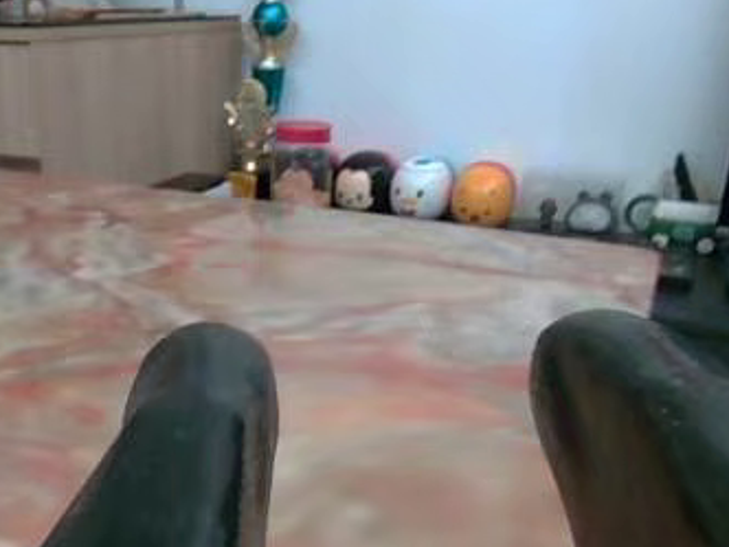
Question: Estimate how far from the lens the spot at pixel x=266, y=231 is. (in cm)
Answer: 85.5 cm

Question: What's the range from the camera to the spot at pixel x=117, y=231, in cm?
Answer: 83.2 cm

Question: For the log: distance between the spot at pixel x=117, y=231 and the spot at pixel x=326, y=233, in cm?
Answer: 20.1 cm

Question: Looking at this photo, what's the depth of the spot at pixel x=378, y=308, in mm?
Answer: 656 mm

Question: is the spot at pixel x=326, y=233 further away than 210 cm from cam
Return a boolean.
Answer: false

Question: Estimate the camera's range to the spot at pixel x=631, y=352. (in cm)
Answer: 8.7 cm

